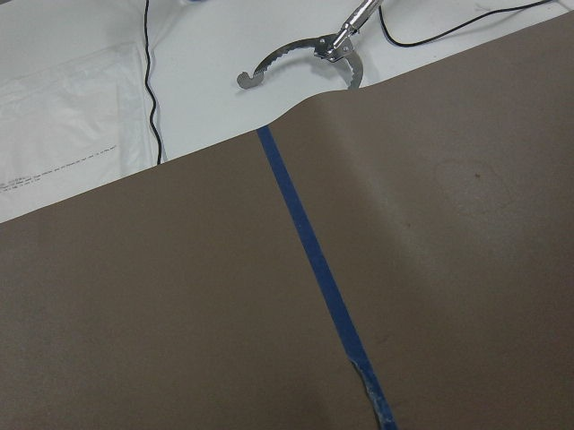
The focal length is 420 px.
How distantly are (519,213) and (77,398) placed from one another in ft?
0.959

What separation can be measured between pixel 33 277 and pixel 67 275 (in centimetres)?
2.8

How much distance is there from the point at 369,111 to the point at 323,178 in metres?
0.074

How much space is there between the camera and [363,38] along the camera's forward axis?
54.9cm

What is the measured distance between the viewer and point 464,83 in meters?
0.327

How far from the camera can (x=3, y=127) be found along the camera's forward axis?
57.9cm

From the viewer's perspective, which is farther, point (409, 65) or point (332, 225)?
point (409, 65)

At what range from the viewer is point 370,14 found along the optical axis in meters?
0.537

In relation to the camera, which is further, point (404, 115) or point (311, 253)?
point (404, 115)

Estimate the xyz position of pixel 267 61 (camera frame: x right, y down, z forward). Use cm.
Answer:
(-2.5, -19.9, 53.2)

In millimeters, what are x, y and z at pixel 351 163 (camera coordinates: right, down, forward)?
(46, -39, 303)

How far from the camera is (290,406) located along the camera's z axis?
0.736 feet

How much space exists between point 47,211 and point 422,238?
0.948ft

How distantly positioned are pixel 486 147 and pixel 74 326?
305 millimetres

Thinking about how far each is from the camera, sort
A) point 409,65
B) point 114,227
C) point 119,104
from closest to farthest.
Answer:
point 114,227
point 409,65
point 119,104

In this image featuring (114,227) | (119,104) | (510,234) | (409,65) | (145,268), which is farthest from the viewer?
(119,104)

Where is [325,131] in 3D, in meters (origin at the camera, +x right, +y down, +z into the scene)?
(0.029, -0.067, 0.322)

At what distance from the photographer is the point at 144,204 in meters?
0.321

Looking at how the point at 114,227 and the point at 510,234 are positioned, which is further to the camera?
the point at 114,227

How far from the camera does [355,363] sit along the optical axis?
0.754 feet

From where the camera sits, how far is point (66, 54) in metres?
0.651

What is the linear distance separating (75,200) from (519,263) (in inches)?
12.71

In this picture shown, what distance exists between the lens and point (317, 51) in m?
0.517
